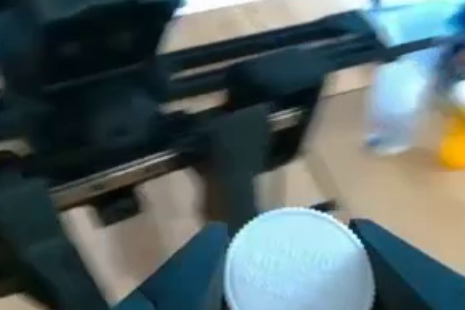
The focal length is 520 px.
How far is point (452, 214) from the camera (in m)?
0.332
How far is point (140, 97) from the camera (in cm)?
18.4
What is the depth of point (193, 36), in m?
0.726
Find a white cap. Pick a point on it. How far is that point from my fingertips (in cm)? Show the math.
Where the fingertips would meet: pixel (295, 242), depth ~ 10.9 cm
White cap: pixel (300, 288), depth ~ 8.7 cm
Ahead = object depth - fingertip depth = 8.7 - 10.9 = -2.2 cm
Right of the fingertips ~ -0.1 cm
Down from the fingertips ~ 0.4 cm
Distance = sqrt(ahead**2 + right**2 + down**2) = sqrt((-2.2)**2 + (-0.1)**2 + 0.4**2) = 2.2 cm
